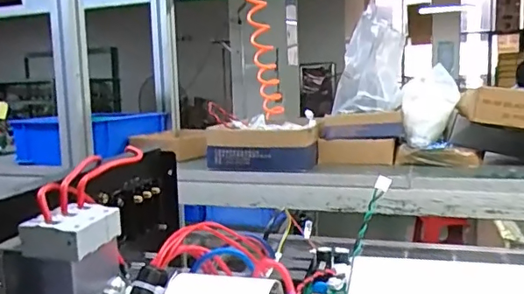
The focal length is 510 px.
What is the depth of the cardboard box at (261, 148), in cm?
87.0
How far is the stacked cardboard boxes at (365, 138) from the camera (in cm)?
90.0
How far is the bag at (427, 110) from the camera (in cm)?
89.3
